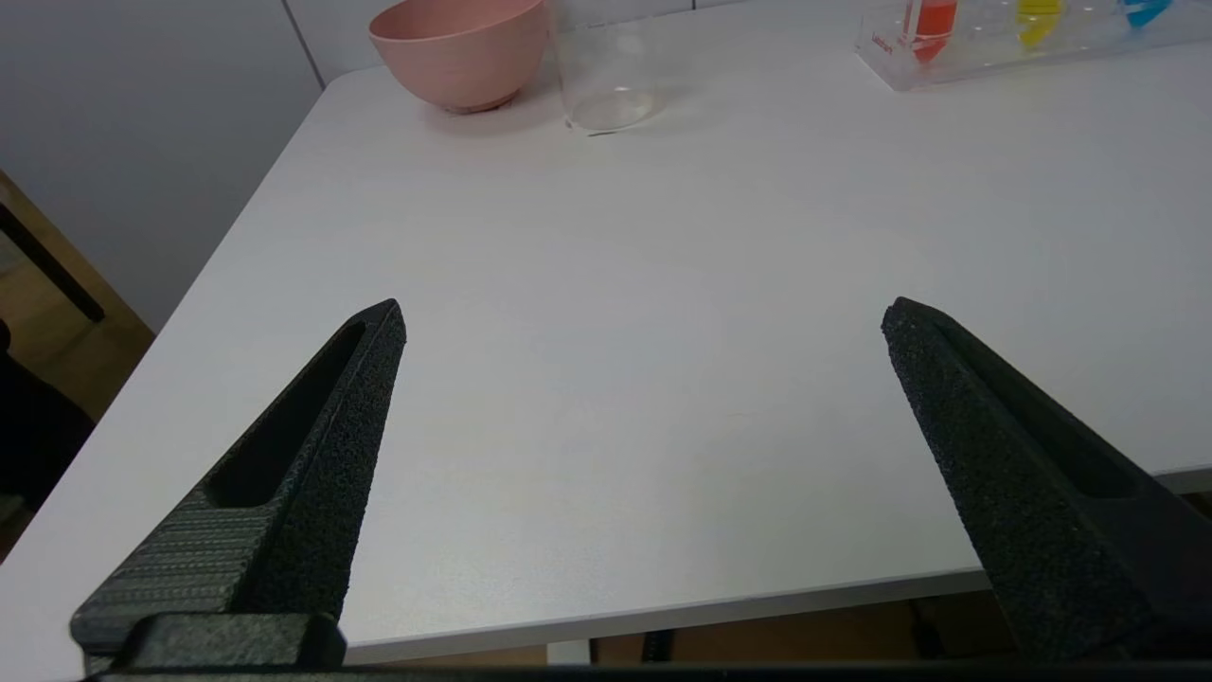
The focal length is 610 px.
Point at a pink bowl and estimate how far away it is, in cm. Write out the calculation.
Location: (460, 45)
Opposite edges: (382, 56), (542, 56)
Apparent span = 542 − 382 = 160 px
Actual span ≈ 12.4 cm
Depth = focal length × actual span ÷ apparent span = 610 × 12.4 ÷ 160 = 47.3 cm
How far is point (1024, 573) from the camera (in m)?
0.08
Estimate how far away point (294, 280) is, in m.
0.38
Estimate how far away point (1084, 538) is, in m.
0.07
